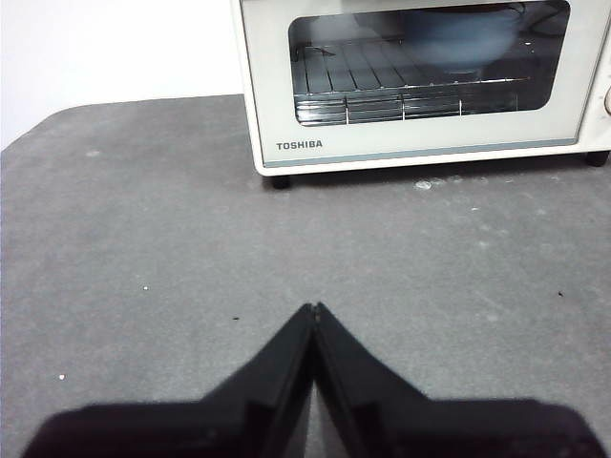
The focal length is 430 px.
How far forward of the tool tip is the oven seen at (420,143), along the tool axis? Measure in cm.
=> 29.9
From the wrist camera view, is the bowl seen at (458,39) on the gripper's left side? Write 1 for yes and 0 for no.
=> 0
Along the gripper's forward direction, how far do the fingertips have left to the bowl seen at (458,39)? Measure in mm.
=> 278
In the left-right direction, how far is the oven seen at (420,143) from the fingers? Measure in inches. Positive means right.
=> 3.9
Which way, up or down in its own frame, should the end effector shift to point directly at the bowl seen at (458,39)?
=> up
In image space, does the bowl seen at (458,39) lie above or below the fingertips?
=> above
